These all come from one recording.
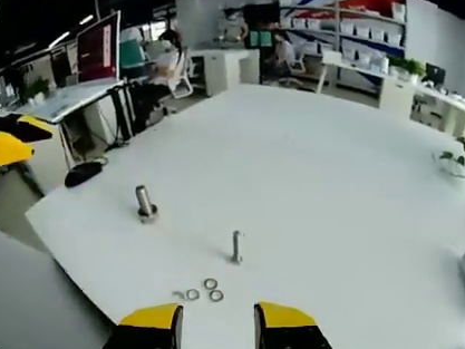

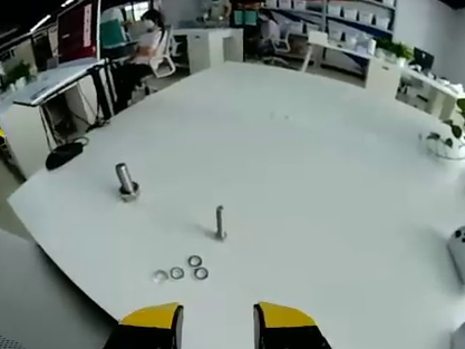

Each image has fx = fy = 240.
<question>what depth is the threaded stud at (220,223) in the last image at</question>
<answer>roughly 292 millimeters</answer>
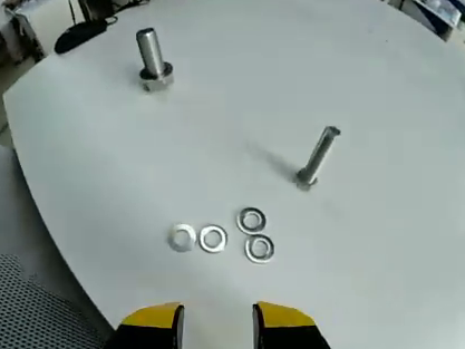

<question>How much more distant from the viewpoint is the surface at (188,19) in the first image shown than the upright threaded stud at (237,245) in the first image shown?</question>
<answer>roughly 4486 millimeters</answer>
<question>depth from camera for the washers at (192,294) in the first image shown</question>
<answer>roughly 269 millimeters</answer>
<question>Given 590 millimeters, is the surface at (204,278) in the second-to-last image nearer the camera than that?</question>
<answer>yes</answer>
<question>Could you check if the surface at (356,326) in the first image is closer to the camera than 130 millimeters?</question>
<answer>no</answer>
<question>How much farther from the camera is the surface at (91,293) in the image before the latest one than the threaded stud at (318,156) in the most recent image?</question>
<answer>93 millimeters</answer>
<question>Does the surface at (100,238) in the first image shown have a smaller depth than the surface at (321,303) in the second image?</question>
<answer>no</answer>
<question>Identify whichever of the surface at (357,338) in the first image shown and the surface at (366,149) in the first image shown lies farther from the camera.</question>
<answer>the surface at (366,149) in the first image shown</answer>
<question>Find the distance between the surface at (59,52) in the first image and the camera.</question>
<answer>roughly 3435 millimeters</answer>
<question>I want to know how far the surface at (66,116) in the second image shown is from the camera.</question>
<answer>roughly 2325 millimeters</answer>
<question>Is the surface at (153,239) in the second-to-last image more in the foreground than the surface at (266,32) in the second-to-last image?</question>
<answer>yes</answer>
